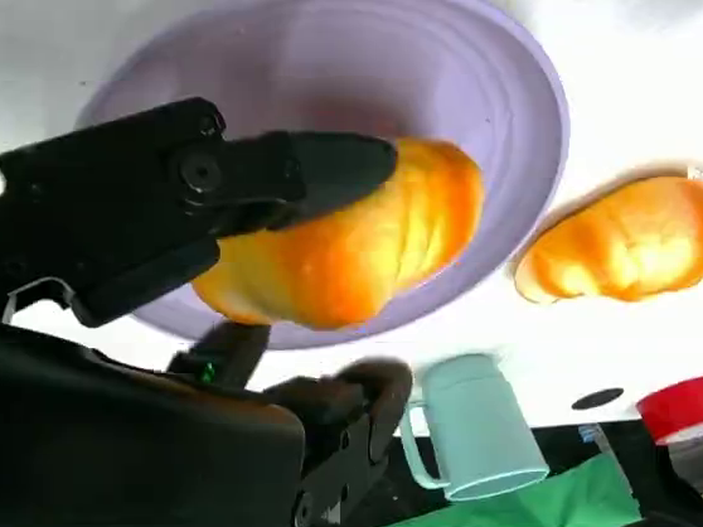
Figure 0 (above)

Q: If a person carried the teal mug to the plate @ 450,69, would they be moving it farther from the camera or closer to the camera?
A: Closer.
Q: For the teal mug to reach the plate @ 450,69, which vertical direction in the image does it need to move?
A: Up.
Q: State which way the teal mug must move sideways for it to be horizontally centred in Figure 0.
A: Left.
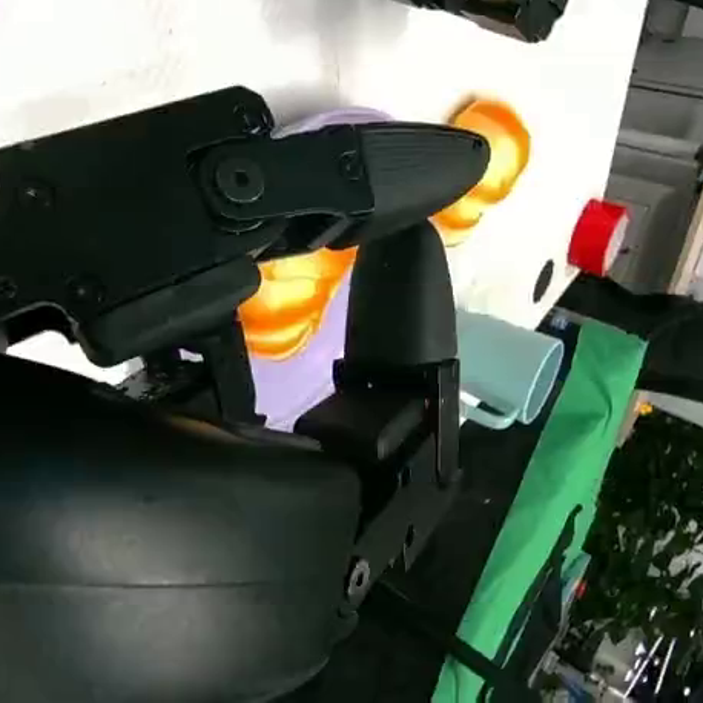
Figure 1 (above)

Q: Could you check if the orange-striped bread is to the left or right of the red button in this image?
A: Left.
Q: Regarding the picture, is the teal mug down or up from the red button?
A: Down.
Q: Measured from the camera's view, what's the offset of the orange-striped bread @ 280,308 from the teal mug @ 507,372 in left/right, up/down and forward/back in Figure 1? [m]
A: 0.155 m left, 0.041 m up, 0.230 m back.
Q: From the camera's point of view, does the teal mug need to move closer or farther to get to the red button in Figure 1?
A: Farther.
